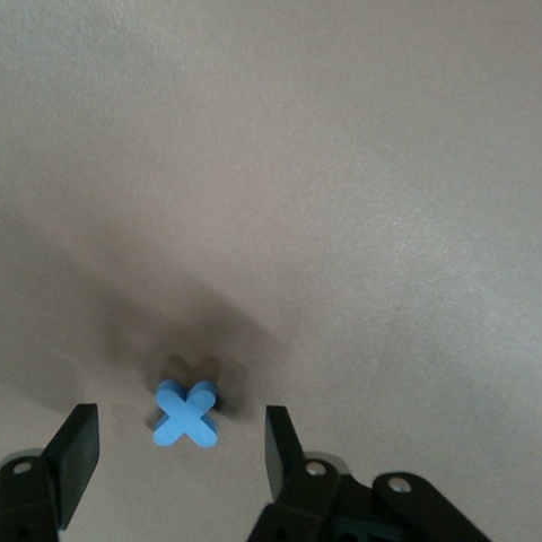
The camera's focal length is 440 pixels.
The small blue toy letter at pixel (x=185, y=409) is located 1.5 centimetres from the end effector's fingertips.
